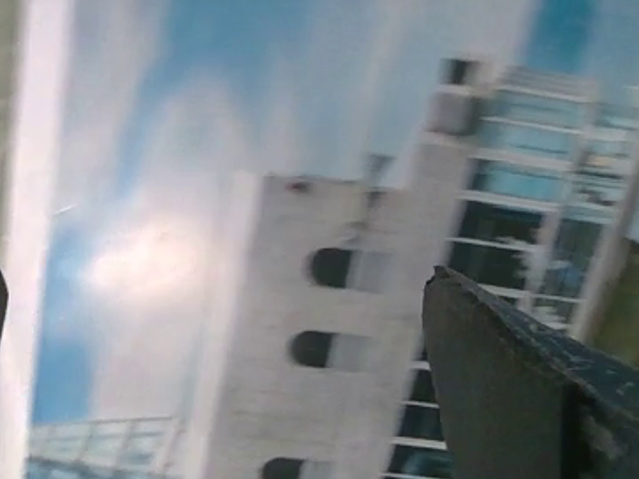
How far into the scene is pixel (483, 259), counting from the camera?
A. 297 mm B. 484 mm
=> A
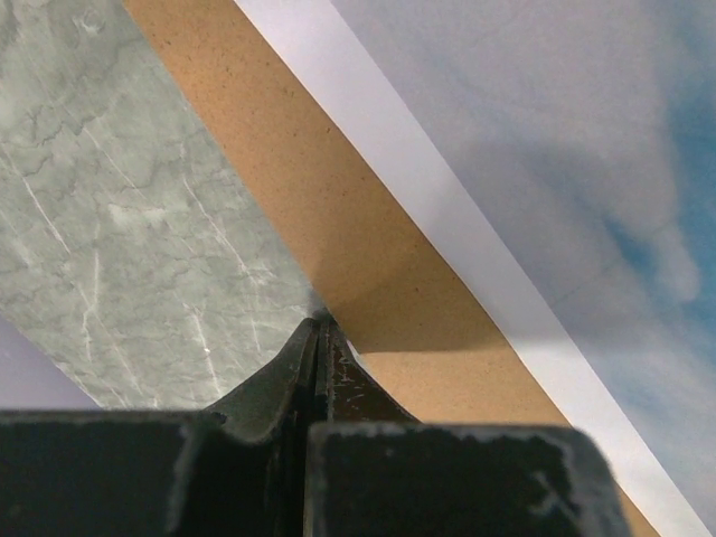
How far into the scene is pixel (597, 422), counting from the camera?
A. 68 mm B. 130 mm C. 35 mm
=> B
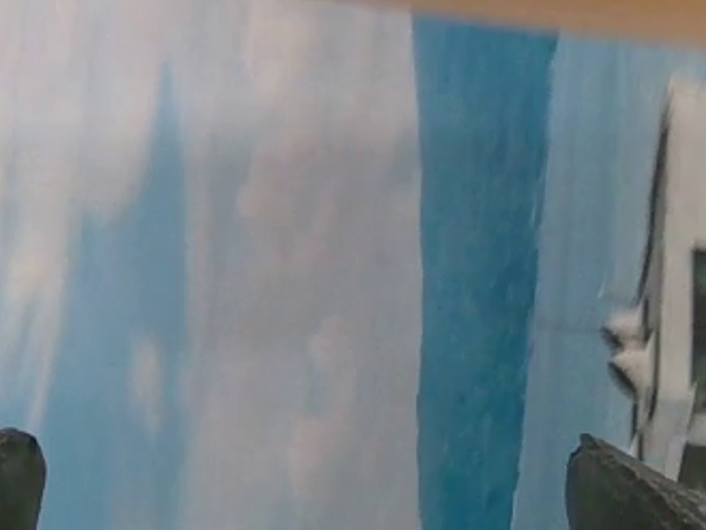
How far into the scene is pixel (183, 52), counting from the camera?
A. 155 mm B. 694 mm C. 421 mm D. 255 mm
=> D
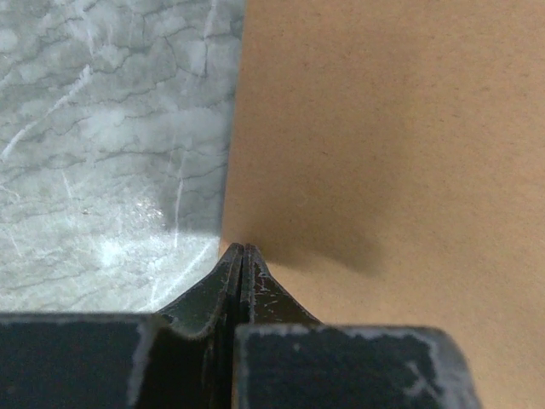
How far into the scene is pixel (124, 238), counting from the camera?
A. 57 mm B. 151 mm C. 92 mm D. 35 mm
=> B
